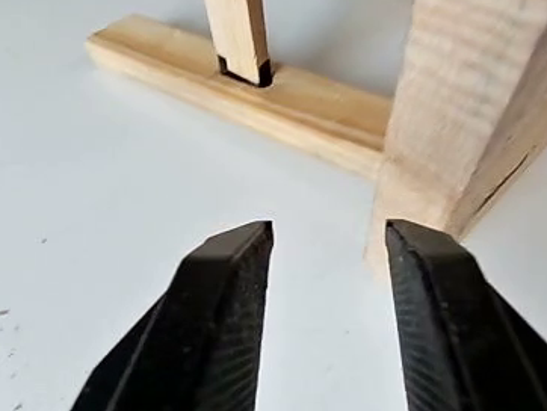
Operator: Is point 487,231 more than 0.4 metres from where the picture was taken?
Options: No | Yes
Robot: No
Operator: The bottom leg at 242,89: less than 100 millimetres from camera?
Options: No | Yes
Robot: No
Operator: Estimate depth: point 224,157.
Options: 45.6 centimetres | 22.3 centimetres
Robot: 22.3 centimetres
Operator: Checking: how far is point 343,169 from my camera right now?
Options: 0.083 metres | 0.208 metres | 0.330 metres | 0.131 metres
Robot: 0.208 metres
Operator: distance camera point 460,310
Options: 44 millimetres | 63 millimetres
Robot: 63 millimetres
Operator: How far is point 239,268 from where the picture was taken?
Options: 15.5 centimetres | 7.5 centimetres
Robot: 7.5 centimetres
